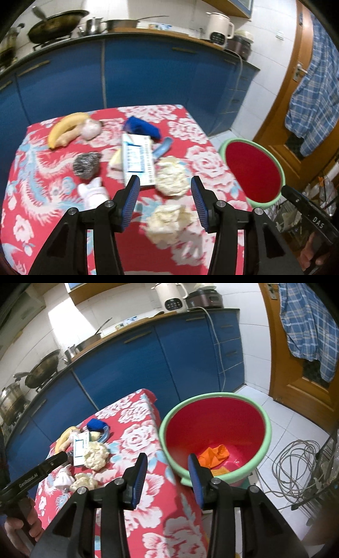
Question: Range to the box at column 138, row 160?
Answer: 20.6 centimeters

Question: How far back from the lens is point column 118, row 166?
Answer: 22.0 centimeters

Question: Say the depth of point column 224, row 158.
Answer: 30.8 centimeters

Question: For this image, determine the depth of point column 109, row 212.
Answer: 6.7 centimeters

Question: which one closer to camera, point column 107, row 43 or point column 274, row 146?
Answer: point column 107, row 43

